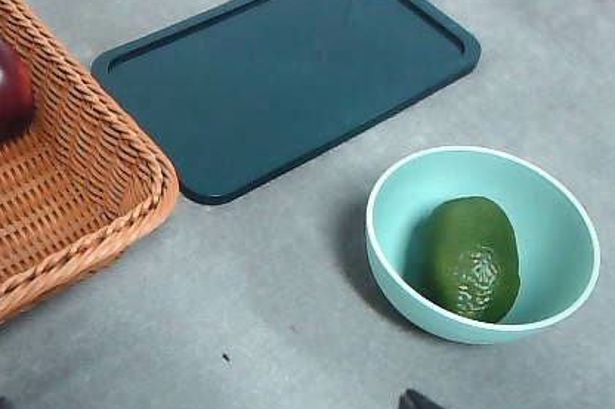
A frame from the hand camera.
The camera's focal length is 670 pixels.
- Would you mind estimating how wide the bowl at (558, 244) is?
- 122 millimeters
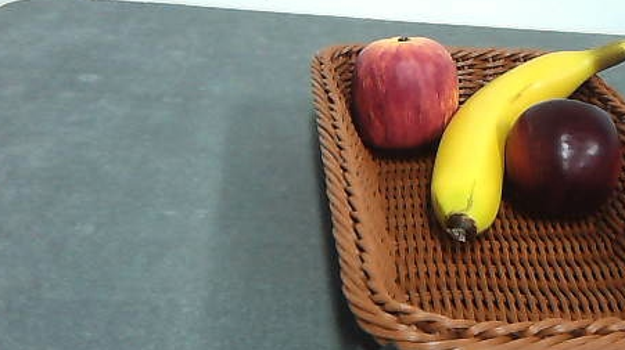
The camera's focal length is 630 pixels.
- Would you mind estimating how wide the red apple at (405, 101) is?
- 65 millimeters
